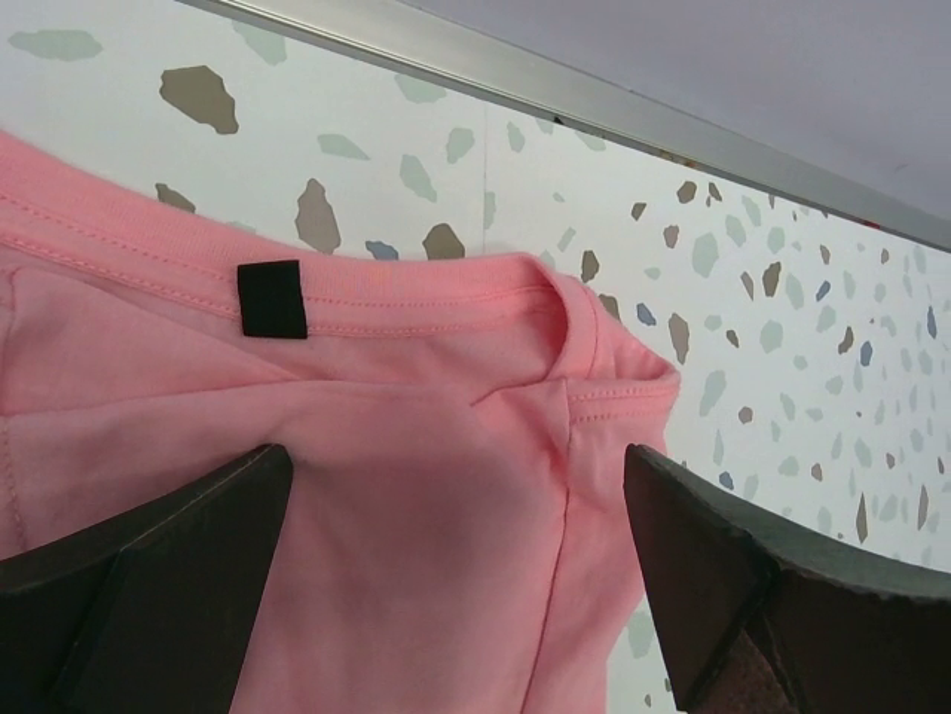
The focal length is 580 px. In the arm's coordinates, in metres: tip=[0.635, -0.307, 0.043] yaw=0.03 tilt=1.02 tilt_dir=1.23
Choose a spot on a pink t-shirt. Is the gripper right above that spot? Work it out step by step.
Pink t-shirt: pixel (446, 446)
Where the gripper would land: (423, 452)
Offset right in the picture ≈ 0.007 m
Offset up in the picture ≈ 0.001 m
Picture right, in the arm's axes = (cos(yaw), sin(yaw)) = (cos(0.03), sin(0.03)) = (1.000, 0.030)
Picture up, in the arm's axes = (-sin(yaw), cos(yaw)) = (-0.030, 1.000)
Move = offset right × picture right + offset up × picture up = 0.007 × (1.000, 0.030) + 0.001 × (-0.030, 1.000) = (0.007, 0.001) m
New position = tip + move = (0.635, -0.307) + (0.007, 0.001) = (0.642, -0.306) m
Length of the move = √(0.007² + 0.001²) = 0.007 m
Lined up (within 0.02 m)? 0.007 < 0.02, so yes
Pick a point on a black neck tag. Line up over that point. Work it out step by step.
Black neck tag: pixel (272, 298)
Where the gripper would land: (423, 452)
Offset right in the picture ≈ -0.042 m
Offset up in the picture ≈ 0.039 m
Picture right, in the arm's axes = (cos(yaw), sin(yaw)) = (cos(0.03), sin(0.03)) = (1.000, 0.030)
Picture up, in the arm's axes = (-sin(yaw), cos(yaw)) = (-0.030, 1.000)
Move = offset right × picture right + offset up × picture up = -0.042 × (1.000, 0.030) + 0.039 × (-0.030, 1.000) = (-0.043, 0.038) m
New position = tip + move = (0.635, -0.307) + (-0.043, 0.038) = (0.592, -0.269) m
Length of the move = √((-0.043)² + 0.038²) = 0.057 m
Lined up already (within 0.02 m)? 0.057 ≥ 0.02, so no
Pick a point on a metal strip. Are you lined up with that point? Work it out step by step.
Metal strip: pixel (595, 97)
Where the gripper would land: (423, 452)
Offset right in the picture ≈ 0.075 m
Offset up in the picture ≈ 0.131 m
Picture right, in the arm's axes = (cos(yaw), sin(yaw)) = (cos(0.03), sin(0.03)) = (1.000, 0.030)
Picture up, in the arm's axes = (-sin(yaw), cos(yaw)) = (-0.030, 1.000)
Move = offset right × picture right + offset up × picture up = 0.075 × (1.000, 0.030) + 0.131 × (-0.030, 1.000) = (0.071, 0.133) m
New position = tip + move = (0.635, -0.307) + (0.071, 0.133) = (0.706, -0.174) m
Length of the move = √(0.071² + 0.133²) = 0.151 m
Lined up (within 0.02 m)? 0.151 ≥ 0.02, so no
